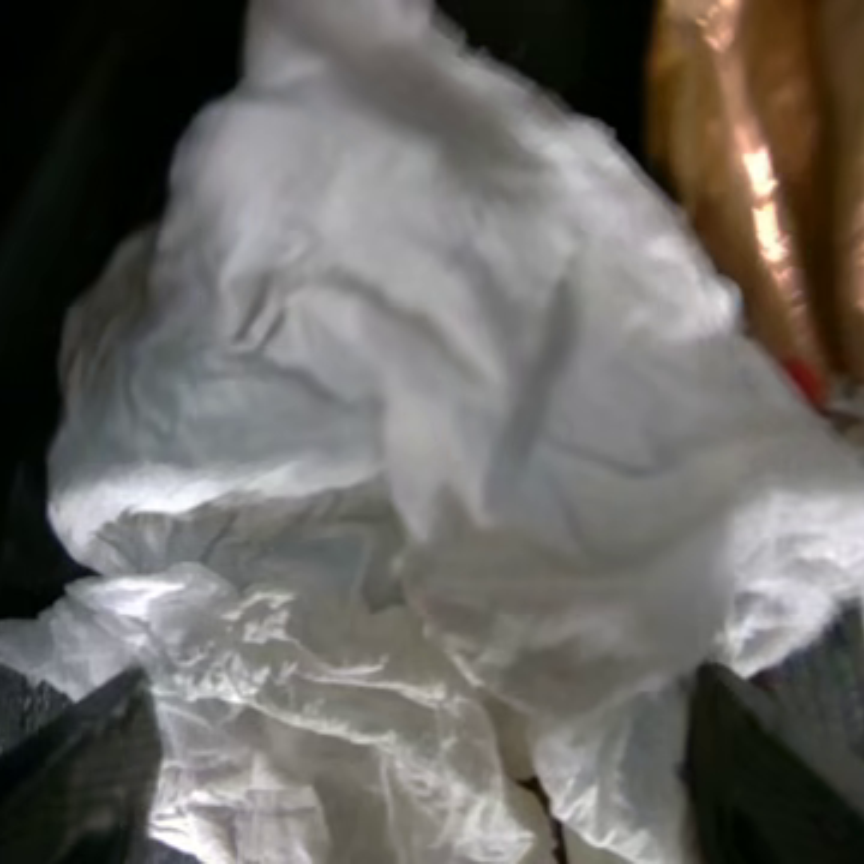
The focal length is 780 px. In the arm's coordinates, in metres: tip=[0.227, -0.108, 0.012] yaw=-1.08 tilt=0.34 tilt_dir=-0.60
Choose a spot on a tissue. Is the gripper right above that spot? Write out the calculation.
Tissue: at (406, 457)
Going straight down, the gripper lands at: (417, 698)
Offset right in the picture ≈ 0.001 m
Offset up in the picture ≈ 0.028 m
Picture right, in the arm's axes = (cos(yaw), sin(yaw)) = (cos(-1.08), sin(-1.08)) = (0.471, -0.882)
Picture up, in the arm's axes = (-sin(yaw), cos(yaw)) = (0.882, 0.471)
Move = offset right · picture right + offset up · picture up = 0.001 · (0.471, -0.882) + 0.028 · (0.882, 0.471) = (0.025, 0.012) m
New position = tip + move = (0.227, -0.108) + (0.025, 0.012) = (0.252, -0.096) m
Length of the move = √(0.025² + 0.012²) = 0.028 m
Lined up (within 0.02 m)? 0.028 ≥ 0.02, so no
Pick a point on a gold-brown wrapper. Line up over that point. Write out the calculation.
Gold-brown wrapper: at (776, 166)
Going straight down, the gripper lands at: (417, 698)
Offset right in the picture ≈ 0.049 m
Offset up in the picture ≈ 0.064 m
Picture right, in the arm's axes = (cos(yaw), sin(yaw)) = (cos(-1.08), sin(-1.08)) = (0.471, -0.882)
Picture up, in the arm's axes = (-sin(yaw), cos(yaw)) = (0.882, 0.471)
Move = offset right · picture right + offset up · picture up = 0.049 · (0.471, -0.882) + 0.064 · (0.882, 0.471) = (0.080, -0.013) m
New position = tip + move = (0.227, -0.108) + (0.080, -0.013) = (0.307, -0.121) m
Length of the move = √(0.080² + (-0.013)²) = 0.081 m
Lined up before moving (within 0.02 m)? 0.081 ≥ 0.02, so no
